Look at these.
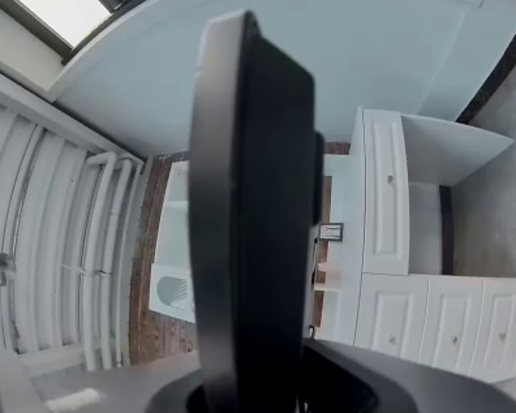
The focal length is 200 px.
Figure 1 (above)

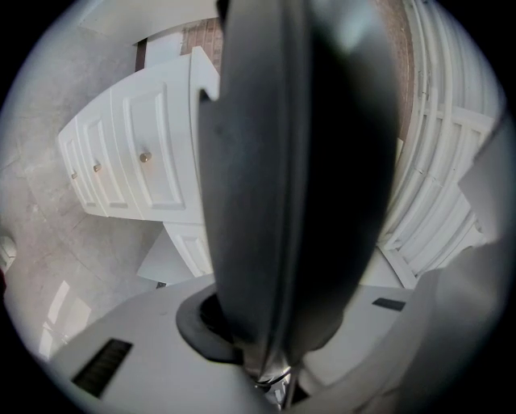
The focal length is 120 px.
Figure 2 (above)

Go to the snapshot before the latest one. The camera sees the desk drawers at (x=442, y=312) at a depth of 1.3 feet.
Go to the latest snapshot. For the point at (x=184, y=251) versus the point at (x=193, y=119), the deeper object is the point at (x=184, y=251).
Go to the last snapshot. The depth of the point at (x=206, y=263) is 1.4 feet.
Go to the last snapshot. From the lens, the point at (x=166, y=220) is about 1.0 feet away.
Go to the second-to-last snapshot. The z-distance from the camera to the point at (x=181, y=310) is 3.3 feet.
